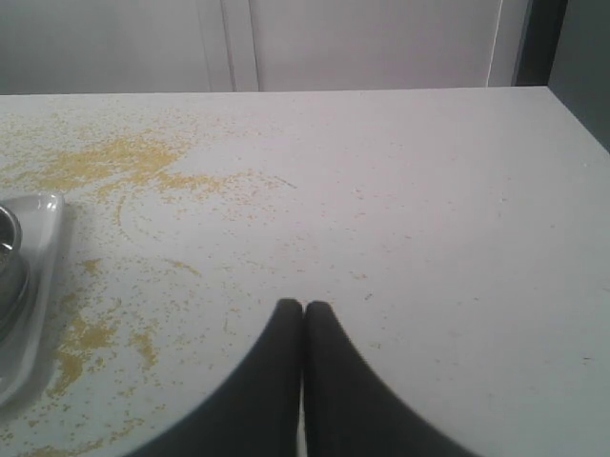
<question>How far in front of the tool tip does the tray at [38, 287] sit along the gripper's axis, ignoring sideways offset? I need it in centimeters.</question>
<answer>about 23.8cm</answer>
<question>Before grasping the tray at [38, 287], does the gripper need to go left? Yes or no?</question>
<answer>yes</answer>
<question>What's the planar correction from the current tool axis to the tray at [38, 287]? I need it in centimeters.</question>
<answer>left: 21.1cm, down: 12.2cm</answer>
